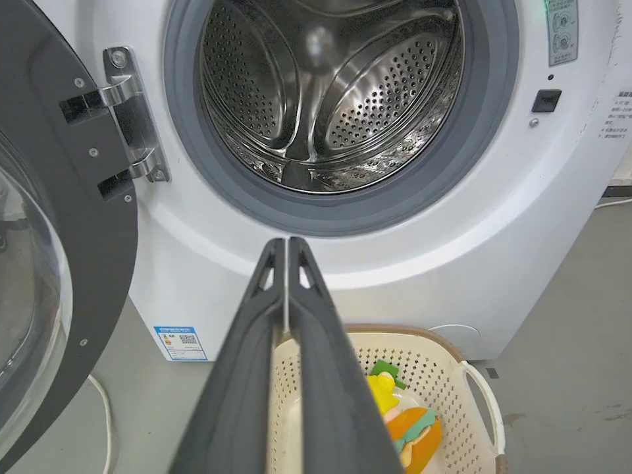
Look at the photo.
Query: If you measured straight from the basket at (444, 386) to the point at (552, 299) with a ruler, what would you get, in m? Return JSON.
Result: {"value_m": 0.415}
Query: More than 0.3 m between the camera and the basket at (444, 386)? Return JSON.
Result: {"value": true}
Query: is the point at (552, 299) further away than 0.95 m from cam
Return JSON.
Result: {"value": false}
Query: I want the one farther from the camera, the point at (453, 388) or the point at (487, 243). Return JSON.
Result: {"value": "point at (453, 388)"}
